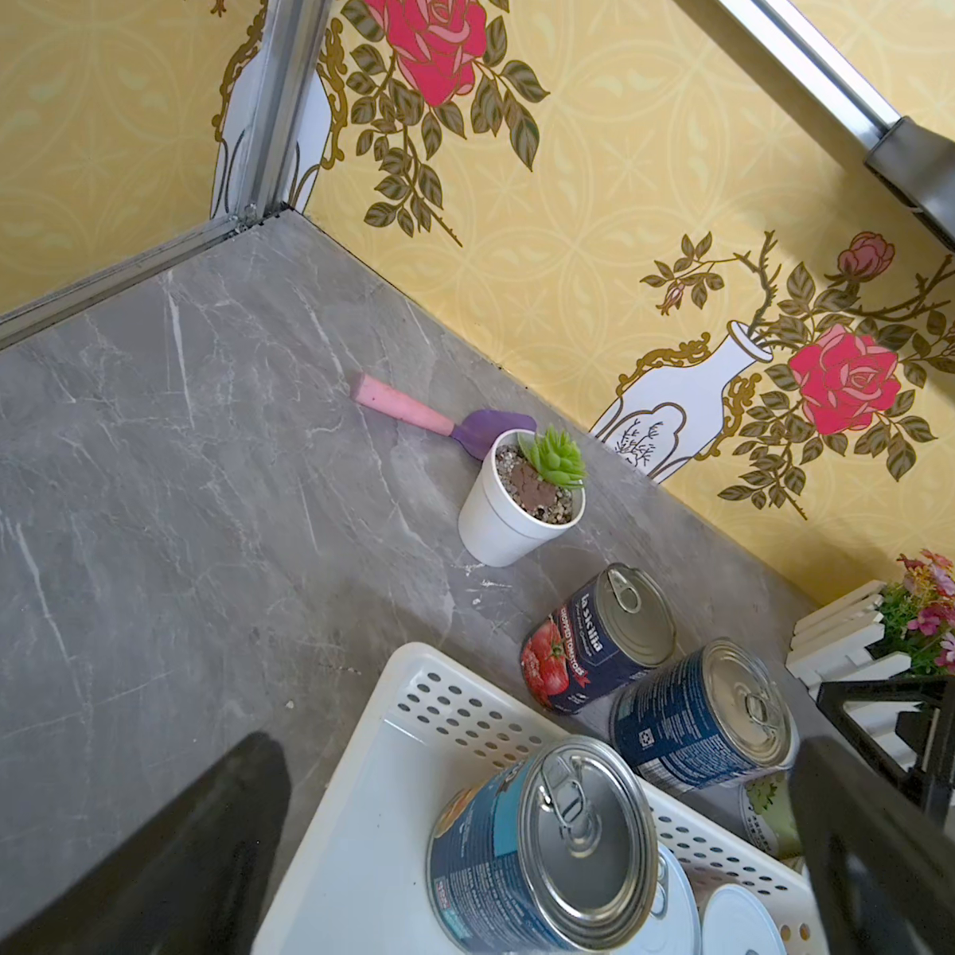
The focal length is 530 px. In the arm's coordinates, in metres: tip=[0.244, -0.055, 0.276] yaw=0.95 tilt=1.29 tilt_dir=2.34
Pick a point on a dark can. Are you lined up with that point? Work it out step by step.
Dark can: at (608, 634)
Where the gripper would land if lowered straight down: (280, 900)
Gap right in the picture ≈ 0.166 m
Gap up in the picture ≈ 0.142 m
Picture right, in the arm's axes = (cos(yaw), sin(yaw)) = (cos(0.95), sin(0.95)) = (0.582, 0.813)
Picture up, in the arm's axes = (-sin(yaw), cos(yaw)) = (-0.813, 0.582)
Move = gap right × picture right + gap up × picture up = 0.166 × (0.582, 0.813) + 0.142 × (-0.813, 0.582) = (-0.019, 0.218) m
Target = tip + move = (0.244, -0.055) + (-0.019, 0.218) = (0.225, 0.163) m
Length of the move = √((-0.019)² + 0.218²) = 0.219 m
Lined up (within 0.02 m)? 0.219 ≥ 0.02, so no
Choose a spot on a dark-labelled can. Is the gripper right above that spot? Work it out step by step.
Dark-labelled can: at (544, 843)
Where the gripper would land if lowered straight down: (280, 900)
Gap right in the picture ≈ 0.109 m
Gap up in the picture ≈ 0.024 m
Picture right, in the arm's axes = (cos(yaw), sin(yaw)) = (cos(0.95), sin(0.95)) = (0.582, 0.813)
Picture up, in the arm's axes = (-sin(yaw), cos(yaw)) = (-0.813, 0.582)
Move = gap right × picture right + gap up × picture up = 0.109 × (0.582, 0.813) + 0.024 × (-0.813, 0.582) = (0.044, 0.103) m
Target = tip + move = (0.244, -0.055) + (0.044, 0.103) = (0.288, 0.048) m
Length of the move = √(0.044² + 0.103²) = 0.112 m
Lined up (within 0.02 m)? 0.112 ≥ 0.02, so no
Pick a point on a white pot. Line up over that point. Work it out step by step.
White pot: at (502, 532)
Where the gripper would land if lowered straight down: (280, 900)
Gap right in the picture ≈ 0.109 m
Gap up in the picture ≈ 0.231 m
Picture right, in the arm's axes = (cos(yaw), sin(yaw)) = (cos(0.95), sin(0.95)) = (0.582, 0.813)
Picture up, in the arm's axes = (-sin(yaw), cos(yaw)) = (-0.813, 0.582)
Move = gap right × picture right + gap up × picture up = 0.109 × (0.582, 0.813) + 0.231 × (-0.813, 0.582) = (-0.124, 0.223) m
Target = tip + move = (0.244, -0.055) + (-0.124, 0.223) = (0.120, 0.168) m
Length of the move = √((-0.124)² + 0.223²) = 0.255 m
Lined up before moving (within 0.02 m)? 0.255 ≥ 0.02, so no
